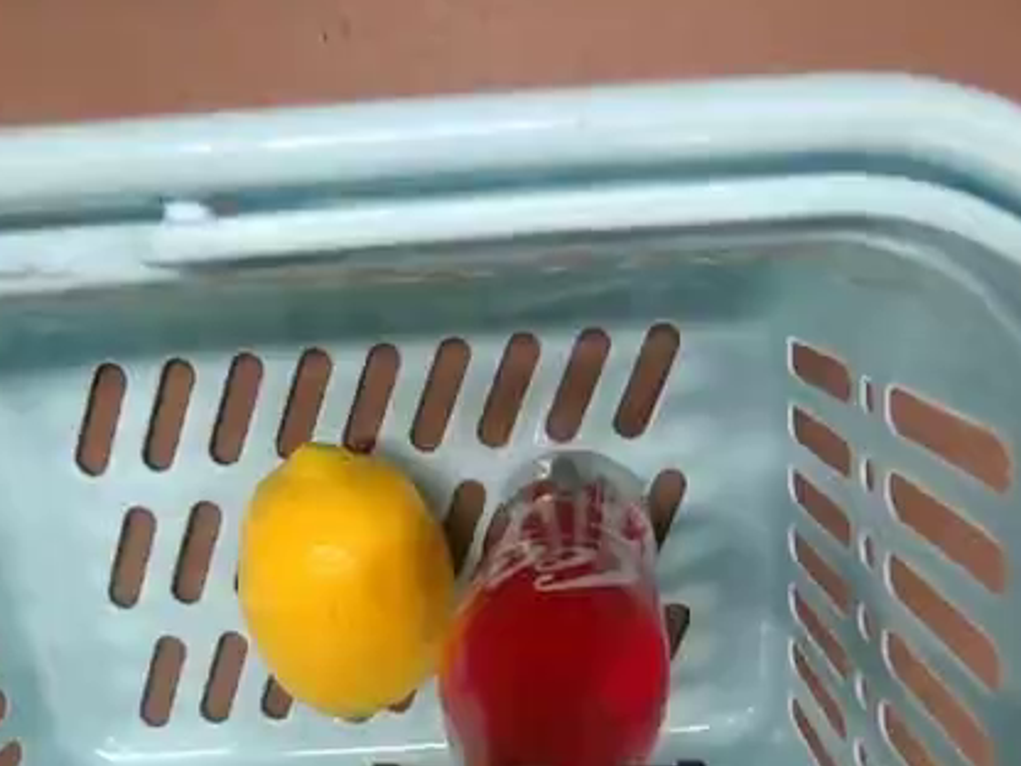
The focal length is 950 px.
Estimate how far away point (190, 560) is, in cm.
31.8
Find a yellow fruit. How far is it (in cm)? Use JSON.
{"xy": [344, 583], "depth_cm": 26.1}
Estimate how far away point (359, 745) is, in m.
0.338
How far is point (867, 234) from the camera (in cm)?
12.8
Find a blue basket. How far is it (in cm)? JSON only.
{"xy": [541, 131], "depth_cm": 11.2}
